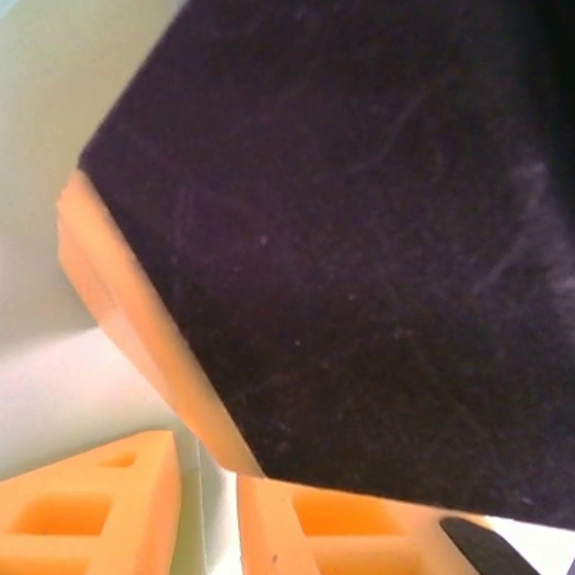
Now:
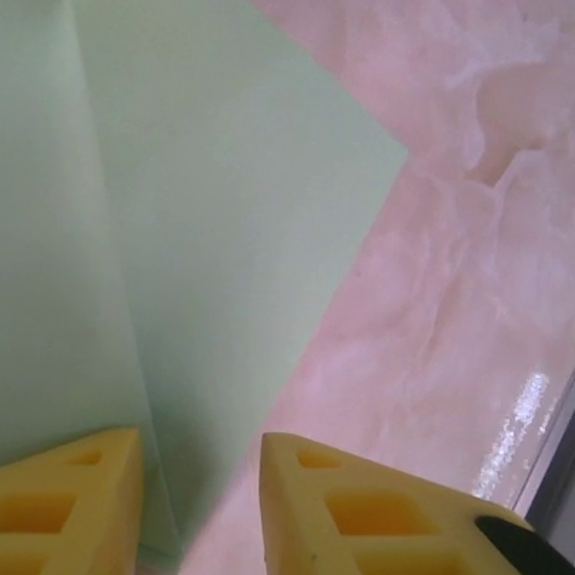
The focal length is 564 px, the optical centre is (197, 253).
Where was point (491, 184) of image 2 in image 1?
hidden
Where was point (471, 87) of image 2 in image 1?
hidden
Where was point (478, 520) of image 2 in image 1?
on the gripper
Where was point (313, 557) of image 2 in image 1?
on the gripper
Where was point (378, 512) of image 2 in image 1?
on the gripper
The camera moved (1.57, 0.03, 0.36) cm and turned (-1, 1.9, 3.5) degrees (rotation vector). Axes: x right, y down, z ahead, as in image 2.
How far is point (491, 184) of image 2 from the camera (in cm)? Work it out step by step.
In image 1: hidden, so can't triangulate
Depth ≈ 14.8 cm
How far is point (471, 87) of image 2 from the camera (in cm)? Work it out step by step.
In image 1: hidden, so can't triangulate
Depth ≈ 14.4 cm
